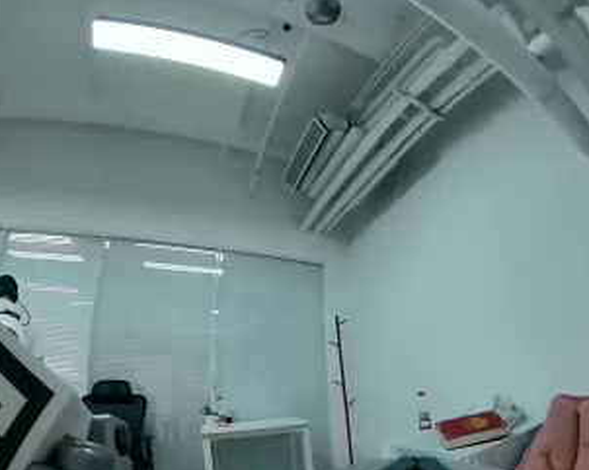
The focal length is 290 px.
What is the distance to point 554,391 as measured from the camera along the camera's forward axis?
0.843 meters

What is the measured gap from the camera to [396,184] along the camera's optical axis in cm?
282.2

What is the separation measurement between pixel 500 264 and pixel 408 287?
35.92 inches

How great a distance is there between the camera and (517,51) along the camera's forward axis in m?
0.774

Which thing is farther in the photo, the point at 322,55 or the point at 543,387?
the point at 322,55

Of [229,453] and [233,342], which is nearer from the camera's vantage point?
[229,453]

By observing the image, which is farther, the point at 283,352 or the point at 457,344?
the point at 283,352

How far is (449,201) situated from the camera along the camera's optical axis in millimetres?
1992

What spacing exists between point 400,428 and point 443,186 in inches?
77.37

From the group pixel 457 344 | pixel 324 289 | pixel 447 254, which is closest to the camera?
pixel 457 344

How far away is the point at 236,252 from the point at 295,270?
24.72 inches

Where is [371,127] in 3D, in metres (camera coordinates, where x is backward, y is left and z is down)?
(-2.270, -0.538, -0.840)

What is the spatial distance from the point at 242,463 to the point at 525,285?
2488 millimetres

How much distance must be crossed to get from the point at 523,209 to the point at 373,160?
1.391 meters

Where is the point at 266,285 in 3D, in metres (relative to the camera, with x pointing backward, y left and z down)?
(-3.132, 0.297, 0.503)

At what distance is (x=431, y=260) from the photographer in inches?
79.42

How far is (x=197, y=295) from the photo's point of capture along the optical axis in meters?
2.904

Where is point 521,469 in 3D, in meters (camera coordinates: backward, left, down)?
(-0.592, -0.730, 0.810)

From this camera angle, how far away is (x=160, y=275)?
289.8 cm

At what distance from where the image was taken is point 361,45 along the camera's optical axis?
6.891 feet

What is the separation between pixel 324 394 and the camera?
2721mm

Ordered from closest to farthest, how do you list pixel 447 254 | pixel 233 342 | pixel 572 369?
pixel 572 369 → pixel 447 254 → pixel 233 342

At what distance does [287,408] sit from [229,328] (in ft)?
3.059
